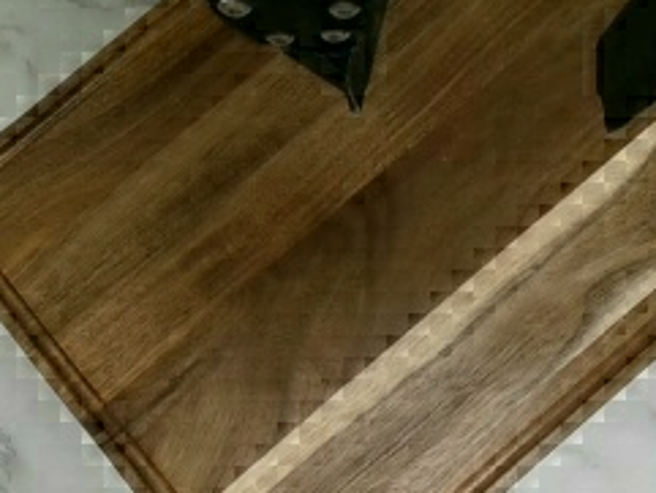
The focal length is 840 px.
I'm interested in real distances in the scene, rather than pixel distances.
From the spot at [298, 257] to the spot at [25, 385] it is 6.3 in.
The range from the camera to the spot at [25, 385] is 17.4 in.
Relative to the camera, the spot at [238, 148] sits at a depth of 17.6 in.
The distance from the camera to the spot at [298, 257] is 17.1 in.
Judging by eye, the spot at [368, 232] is 17.2 in from the camera.
